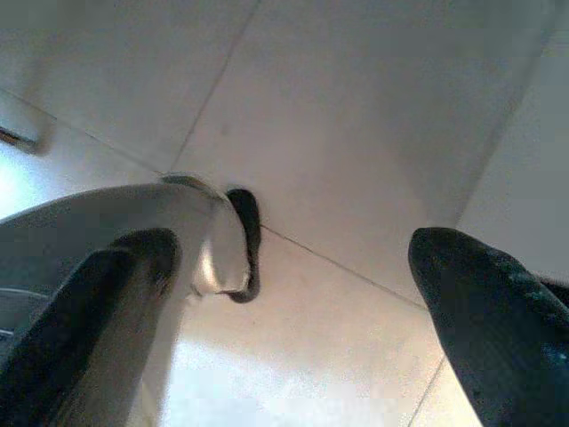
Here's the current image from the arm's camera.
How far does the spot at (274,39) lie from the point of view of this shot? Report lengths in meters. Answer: Close to 0.611 m.
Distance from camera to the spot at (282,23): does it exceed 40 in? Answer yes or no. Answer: no
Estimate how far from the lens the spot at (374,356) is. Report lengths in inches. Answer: Depth: 24.2 in.
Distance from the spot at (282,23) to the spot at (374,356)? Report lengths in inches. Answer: About 23.3 in, straight-line.
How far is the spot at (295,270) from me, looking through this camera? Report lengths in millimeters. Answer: Depth: 614 mm.
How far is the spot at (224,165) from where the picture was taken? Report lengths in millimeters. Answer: 617 mm.
